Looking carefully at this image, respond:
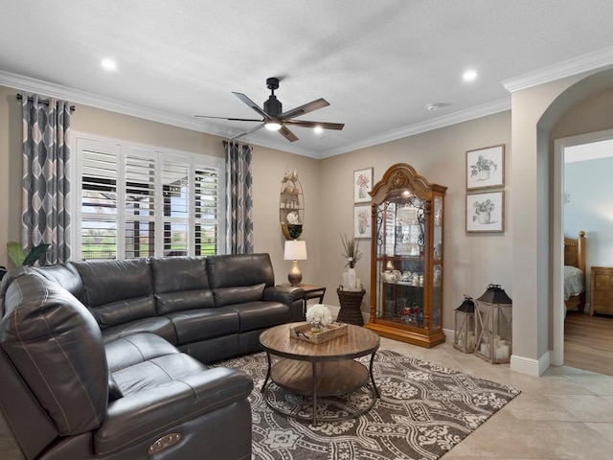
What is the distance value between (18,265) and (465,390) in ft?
13.8

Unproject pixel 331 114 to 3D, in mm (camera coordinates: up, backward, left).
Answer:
(1483, -4395, -326)

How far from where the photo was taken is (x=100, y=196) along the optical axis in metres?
3.97

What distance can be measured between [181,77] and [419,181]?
116 inches

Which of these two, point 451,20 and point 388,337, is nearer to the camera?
point 451,20

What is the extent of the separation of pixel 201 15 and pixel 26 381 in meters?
2.41

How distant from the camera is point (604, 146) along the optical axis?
18.7 feet

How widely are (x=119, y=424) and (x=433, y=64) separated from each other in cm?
343

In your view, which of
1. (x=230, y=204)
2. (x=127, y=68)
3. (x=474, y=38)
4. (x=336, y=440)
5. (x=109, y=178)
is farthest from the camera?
(x=230, y=204)

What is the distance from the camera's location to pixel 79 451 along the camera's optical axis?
1.26 meters

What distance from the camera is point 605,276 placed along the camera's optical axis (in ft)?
18.7

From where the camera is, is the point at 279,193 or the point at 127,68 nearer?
the point at 127,68

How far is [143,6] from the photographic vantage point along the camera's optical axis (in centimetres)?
233

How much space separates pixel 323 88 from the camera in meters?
3.64

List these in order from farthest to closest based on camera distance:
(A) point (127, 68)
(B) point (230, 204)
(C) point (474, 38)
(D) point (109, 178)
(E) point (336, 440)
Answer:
(B) point (230, 204)
(D) point (109, 178)
(A) point (127, 68)
(C) point (474, 38)
(E) point (336, 440)

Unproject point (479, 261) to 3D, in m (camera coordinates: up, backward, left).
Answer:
(-0.38, -4.16, -2.10)

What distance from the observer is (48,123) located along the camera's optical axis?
3.54 metres

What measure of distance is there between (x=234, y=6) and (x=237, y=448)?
2.67 m

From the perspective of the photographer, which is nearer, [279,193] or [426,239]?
[426,239]

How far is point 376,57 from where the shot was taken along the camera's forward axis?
118 inches

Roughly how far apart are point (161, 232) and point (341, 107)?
2781mm

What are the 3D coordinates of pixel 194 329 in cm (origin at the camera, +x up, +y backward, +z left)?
(-97, -336, 110)

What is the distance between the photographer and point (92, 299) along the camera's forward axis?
322 centimetres
